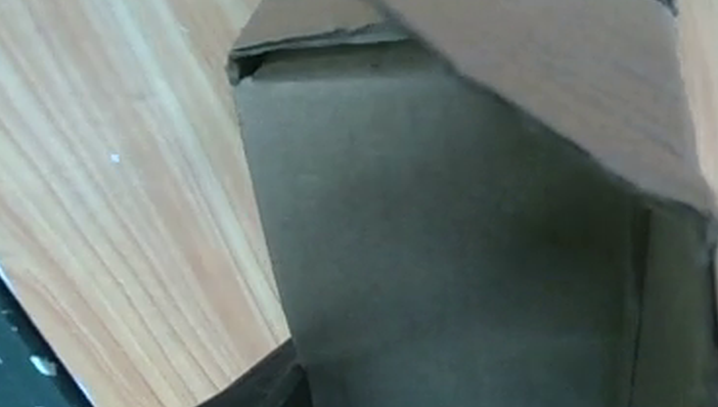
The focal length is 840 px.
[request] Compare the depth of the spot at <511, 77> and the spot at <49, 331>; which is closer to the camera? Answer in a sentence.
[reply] It's the spot at <511, 77>.
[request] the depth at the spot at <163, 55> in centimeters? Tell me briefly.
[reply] Maybe 20 centimeters.
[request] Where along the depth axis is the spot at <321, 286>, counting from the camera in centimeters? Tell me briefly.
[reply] 11 centimeters.
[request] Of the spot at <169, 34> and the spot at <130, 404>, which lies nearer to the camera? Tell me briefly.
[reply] The spot at <169, 34>, I think.
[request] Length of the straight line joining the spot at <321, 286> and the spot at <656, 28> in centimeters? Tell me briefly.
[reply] Around 5 centimeters, point to point.
